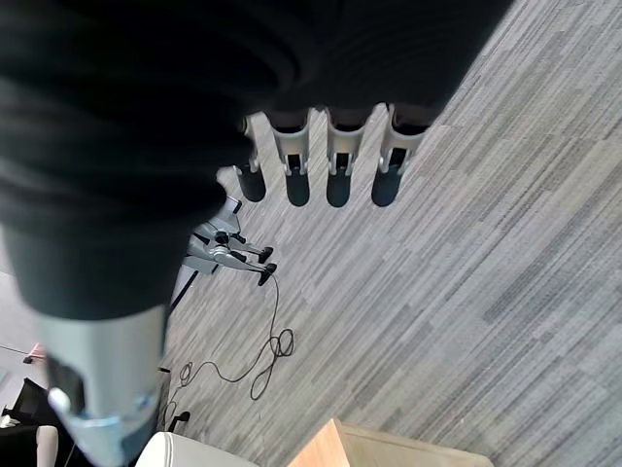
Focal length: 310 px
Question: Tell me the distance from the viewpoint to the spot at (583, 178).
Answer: 67.5 centimetres

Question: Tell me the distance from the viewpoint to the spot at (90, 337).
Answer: 6.0 centimetres

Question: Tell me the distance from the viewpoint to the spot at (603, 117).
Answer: 69.1 centimetres

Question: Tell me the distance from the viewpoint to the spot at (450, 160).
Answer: 100.4 centimetres

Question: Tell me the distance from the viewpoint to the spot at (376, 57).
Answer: 6.6 centimetres

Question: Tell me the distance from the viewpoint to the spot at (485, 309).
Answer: 72.7 centimetres

